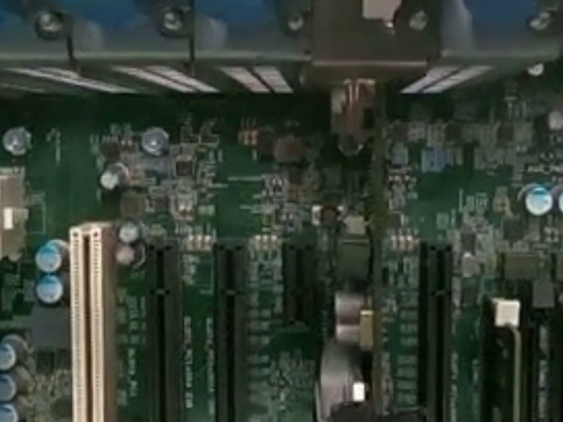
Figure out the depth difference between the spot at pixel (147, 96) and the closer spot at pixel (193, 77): 2.8in.
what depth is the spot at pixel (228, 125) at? 9.6in.
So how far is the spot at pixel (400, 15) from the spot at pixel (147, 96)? 5.0in.
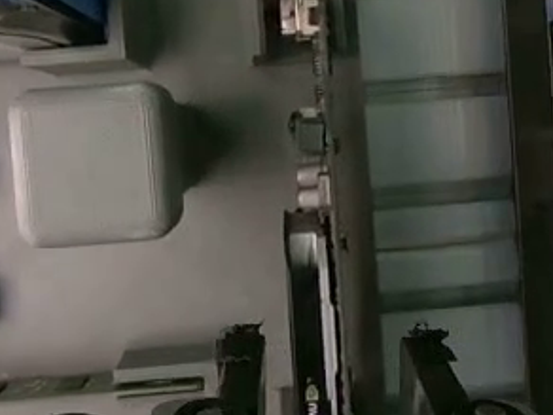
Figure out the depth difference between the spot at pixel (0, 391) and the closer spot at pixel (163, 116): 5.2in.
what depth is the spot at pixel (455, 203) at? 11.0in.
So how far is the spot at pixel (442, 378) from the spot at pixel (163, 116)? 2.6in.
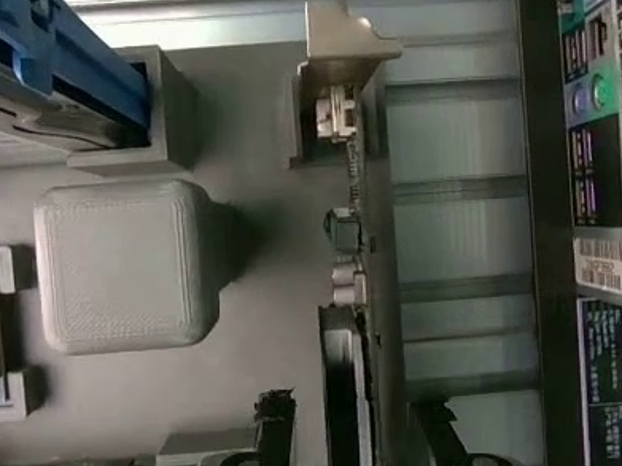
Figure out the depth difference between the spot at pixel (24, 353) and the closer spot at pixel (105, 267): 5.4in.
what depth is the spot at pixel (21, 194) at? 9.5in.
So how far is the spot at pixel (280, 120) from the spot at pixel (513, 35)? 3.9in.
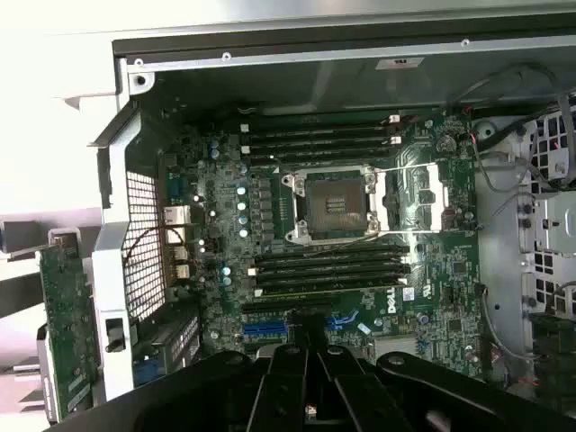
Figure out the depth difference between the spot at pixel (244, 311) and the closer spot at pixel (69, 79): 5.9in.
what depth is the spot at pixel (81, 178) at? 14.4in.
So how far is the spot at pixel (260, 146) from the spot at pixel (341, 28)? 6.3in.
